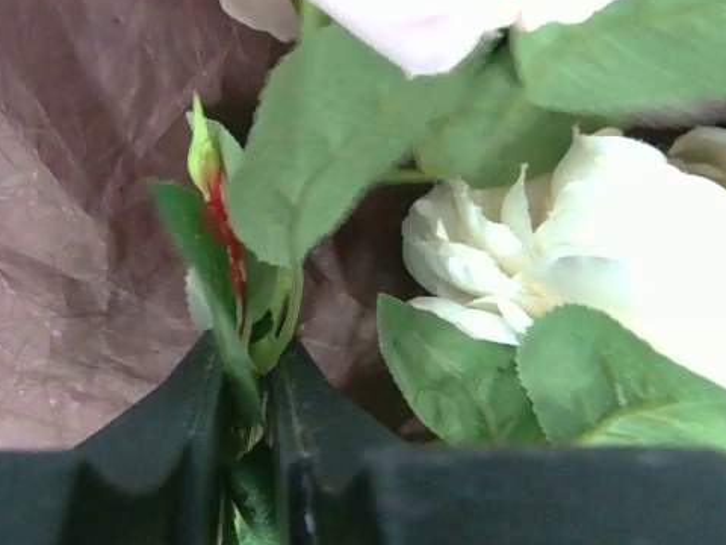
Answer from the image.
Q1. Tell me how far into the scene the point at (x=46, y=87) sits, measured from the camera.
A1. Approx. 11.4 cm

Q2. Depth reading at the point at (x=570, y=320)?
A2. Approx. 10.4 cm

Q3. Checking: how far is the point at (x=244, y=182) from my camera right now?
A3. Approx. 9.9 cm

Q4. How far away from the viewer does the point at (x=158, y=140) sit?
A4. Approx. 12.2 cm

